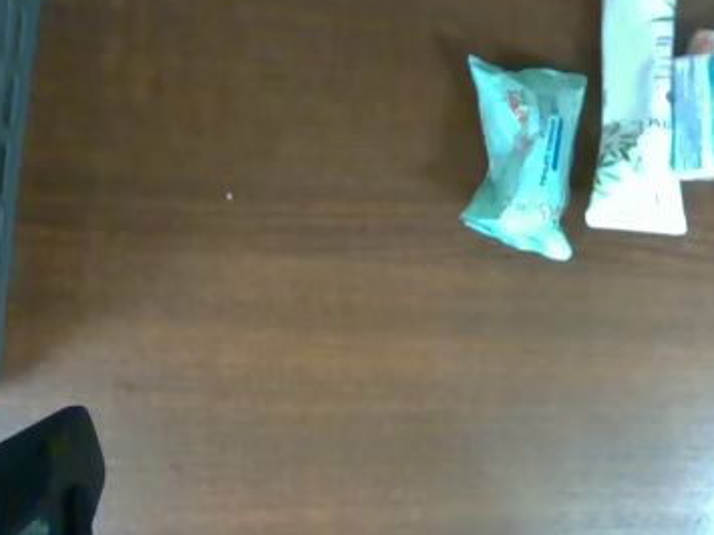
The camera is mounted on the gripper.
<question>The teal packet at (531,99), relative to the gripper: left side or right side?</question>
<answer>Right</answer>
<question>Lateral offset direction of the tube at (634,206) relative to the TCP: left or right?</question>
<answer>Right</answer>
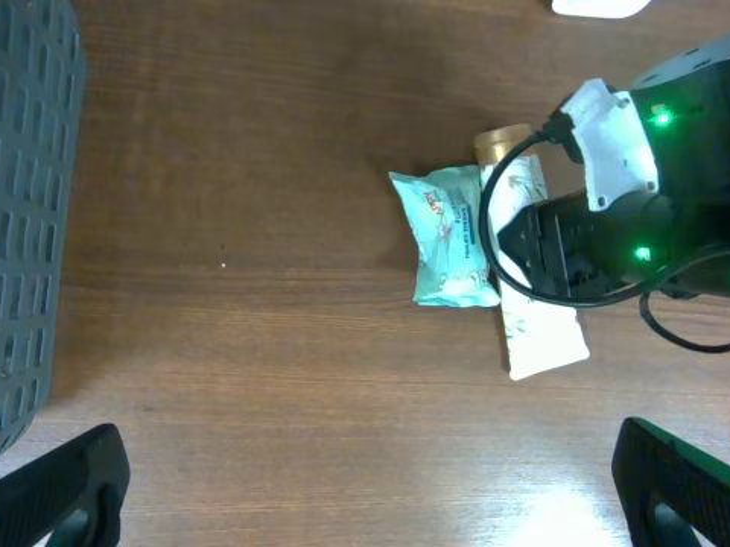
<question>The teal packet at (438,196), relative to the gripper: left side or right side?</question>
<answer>Right</answer>
